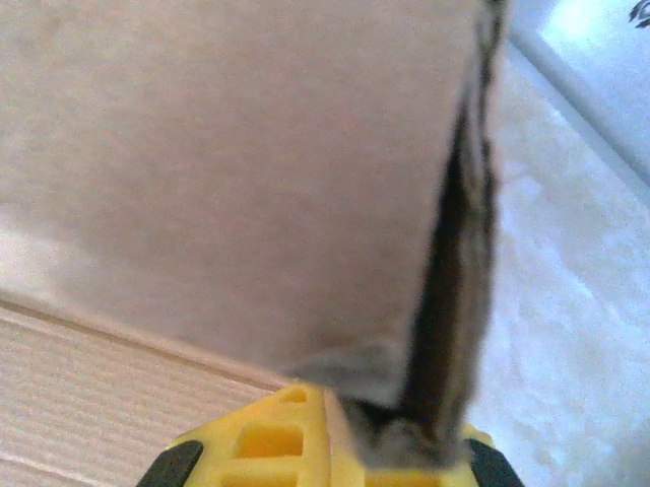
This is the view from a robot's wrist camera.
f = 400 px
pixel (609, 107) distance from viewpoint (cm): 24.9
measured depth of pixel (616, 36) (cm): 22.7
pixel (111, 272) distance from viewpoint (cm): 17.3
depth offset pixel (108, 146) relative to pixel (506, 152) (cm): -3.3
